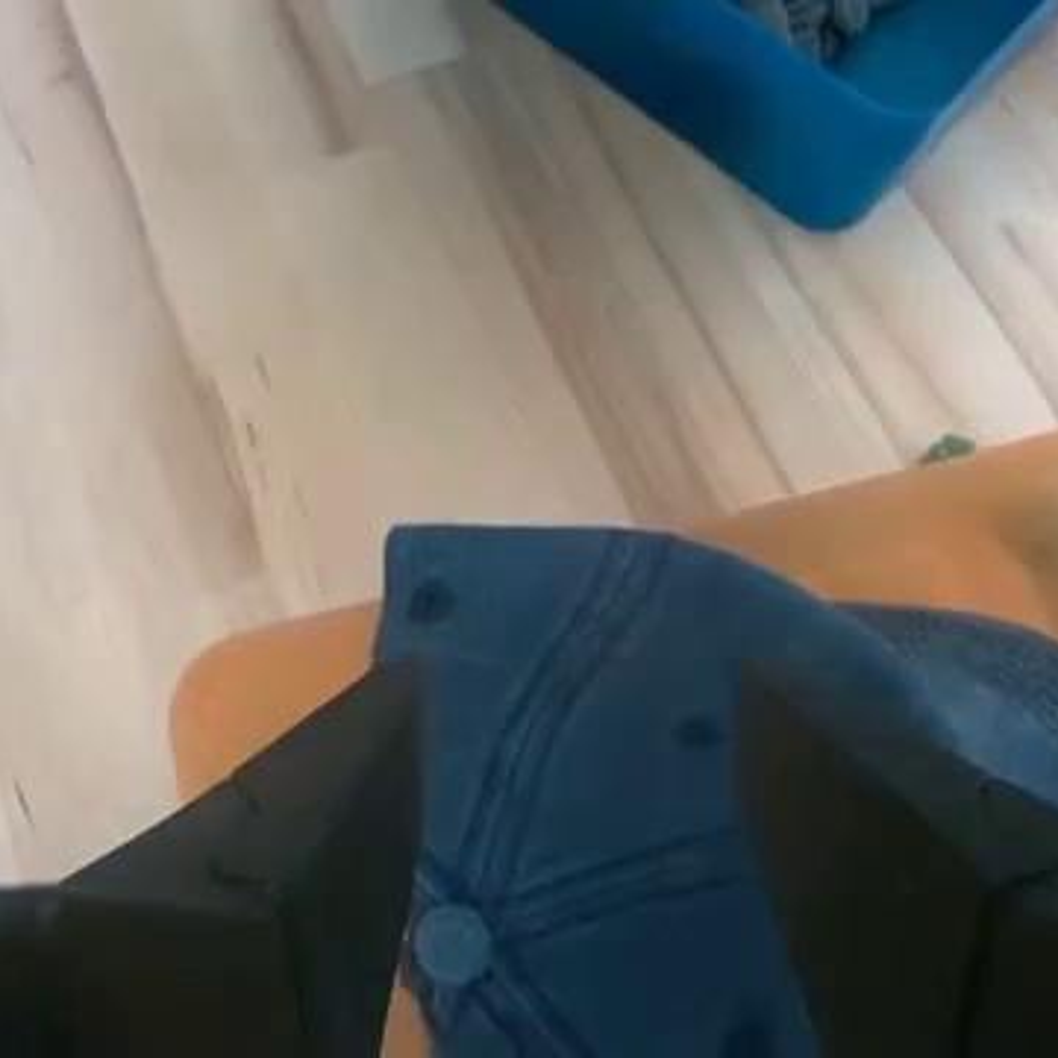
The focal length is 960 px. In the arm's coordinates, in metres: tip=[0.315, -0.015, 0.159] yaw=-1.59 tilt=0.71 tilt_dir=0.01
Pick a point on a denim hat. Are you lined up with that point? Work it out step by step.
Denim hat: at (542, 774)
Spot straight below the gripper: (564, 782)
Offset right in the picture ≈ -0.005 m
Offset up in the picture ≈ 0.002 m
Picture right, in the arm's axes = (cos(yaw), sin(yaw)) = (cos(-1.59), sin(-1.59)) = (-0.019, -1.000)
Picture up, in the arm's axes = (-sin(yaw), cos(yaw)) = (1.000, -0.019)
Move = offset right * picture right + offset up * picture up = -0.005 * (-0.019, -1.000) + 0.002 * (1.000, -0.019) = (0.002, 0.005) m
Goal = tip + move = (0.315, -0.015) + (0.002, 0.005) = (0.317, -0.010) m
Length of the move = sqrt(0.002^2 + 0.005^2) = 0.005 m
Lined up (within 0.02 m)? 0.005 < 0.02, so yes
